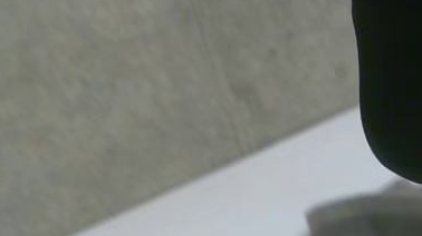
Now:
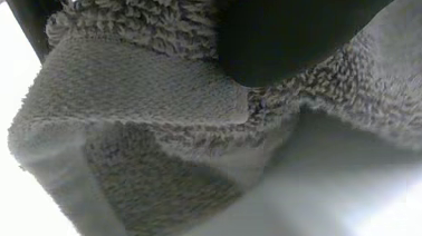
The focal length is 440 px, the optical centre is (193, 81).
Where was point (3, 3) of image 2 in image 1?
out of view
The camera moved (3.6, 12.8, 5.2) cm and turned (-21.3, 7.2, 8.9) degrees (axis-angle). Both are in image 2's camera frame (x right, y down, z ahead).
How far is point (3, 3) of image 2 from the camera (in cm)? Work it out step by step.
Same point in image 1: out of view, so can't triangulate
Depth ≈ 63.8 cm
